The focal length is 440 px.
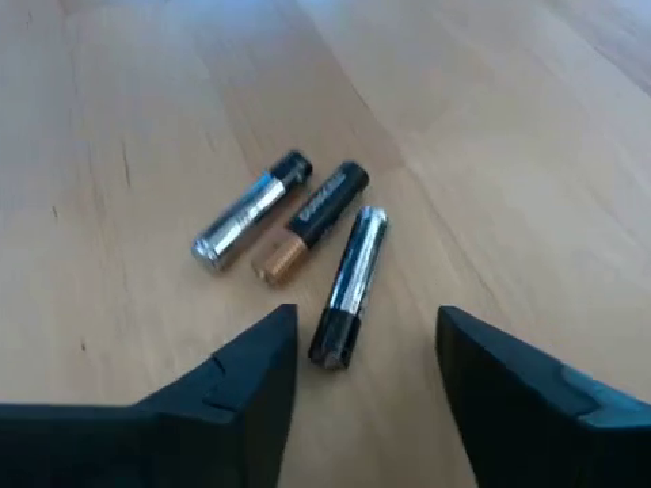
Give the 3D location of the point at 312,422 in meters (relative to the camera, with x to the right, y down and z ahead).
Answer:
(-0.003, 0.040, 0.099)

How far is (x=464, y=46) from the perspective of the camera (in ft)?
0.559

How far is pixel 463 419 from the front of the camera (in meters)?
0.088

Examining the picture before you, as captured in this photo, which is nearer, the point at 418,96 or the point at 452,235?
the point at 452,235

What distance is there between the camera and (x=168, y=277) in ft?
0.392

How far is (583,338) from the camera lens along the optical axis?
10.9cm

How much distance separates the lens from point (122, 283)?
0.118m

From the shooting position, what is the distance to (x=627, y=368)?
0.105 metres

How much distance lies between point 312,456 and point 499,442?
41 millimetres

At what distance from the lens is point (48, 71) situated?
16.8cm

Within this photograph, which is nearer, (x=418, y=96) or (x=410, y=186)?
(x=410, y=186)

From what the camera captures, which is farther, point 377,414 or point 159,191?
point 159,191

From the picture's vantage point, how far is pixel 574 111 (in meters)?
0.152

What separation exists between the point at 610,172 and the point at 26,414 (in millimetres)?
158

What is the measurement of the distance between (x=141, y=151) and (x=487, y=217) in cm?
11.2

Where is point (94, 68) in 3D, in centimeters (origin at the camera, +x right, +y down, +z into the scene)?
(-9.0, -6.8, 16.8)

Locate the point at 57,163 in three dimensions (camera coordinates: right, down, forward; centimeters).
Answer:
(-8.9, -2.7, 14.3)

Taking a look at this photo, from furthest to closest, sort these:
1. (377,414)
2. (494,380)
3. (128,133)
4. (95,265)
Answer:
(128,133) > (95,265) > (377,414) > (494,380)

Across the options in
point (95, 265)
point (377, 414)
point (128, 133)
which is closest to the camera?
point (377, 414)

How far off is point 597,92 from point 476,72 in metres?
0.042

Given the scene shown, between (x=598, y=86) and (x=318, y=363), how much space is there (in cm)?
14.2

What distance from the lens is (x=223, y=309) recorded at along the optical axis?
0.373ft

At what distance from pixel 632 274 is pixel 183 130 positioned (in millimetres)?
142
